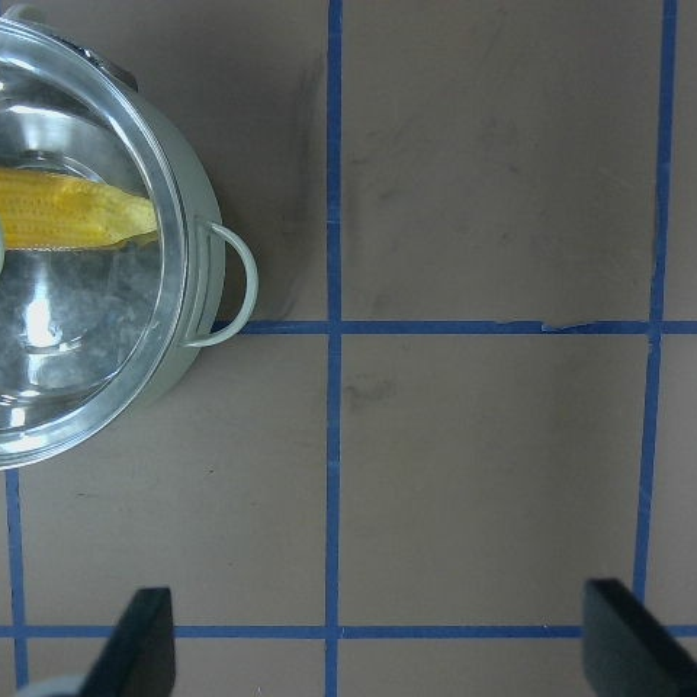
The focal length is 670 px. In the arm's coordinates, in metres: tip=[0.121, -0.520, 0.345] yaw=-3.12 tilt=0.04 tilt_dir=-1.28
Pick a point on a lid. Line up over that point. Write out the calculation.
Lid: pixel (44, 362)
Spot straight below the gripper: (345, 399)
Gap right in the image: about -0.183 m
Gap up in the image: about 0.039 m
Image right, in the arm's axes = (cos(yaw), sin(yaw)) = (cos(-3.12), sin(-3.12)) = (-1.000, -0.022)
Image up, in the arm's axes = (-sin(yaw), cos(yaw)) = (0.022, -1.000)
Move = gap right * image right + gap up * image up = -0.183 * (-1.000, -0.022) + 0.039 * (0.022, -1.000) = (0.184, -0.035) m
Goal = tip + move = (0.121, -0.520) + (0.184, -0.035) = (0.305, -0.555) m
Length of the move = sqrt(0.184^2 + (-0.035)^2) = 0.187 m
Lined up before the move (within 0.02 m)? 0.187 >= 0.02, so no
